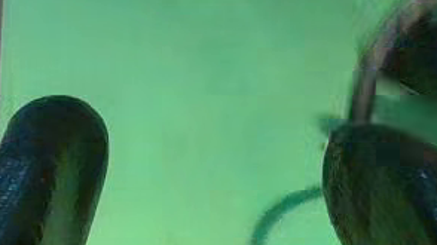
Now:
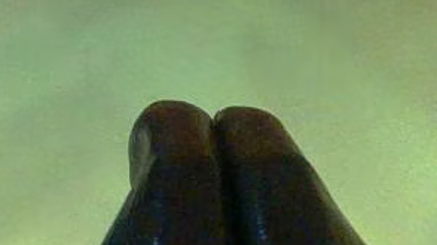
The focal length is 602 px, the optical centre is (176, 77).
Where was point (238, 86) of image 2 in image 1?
out of view
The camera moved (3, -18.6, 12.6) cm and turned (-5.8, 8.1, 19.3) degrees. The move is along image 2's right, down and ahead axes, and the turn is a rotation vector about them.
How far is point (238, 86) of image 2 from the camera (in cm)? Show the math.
In image 1: out of view, so can't triangulate
Depth ~ 34.3 cm
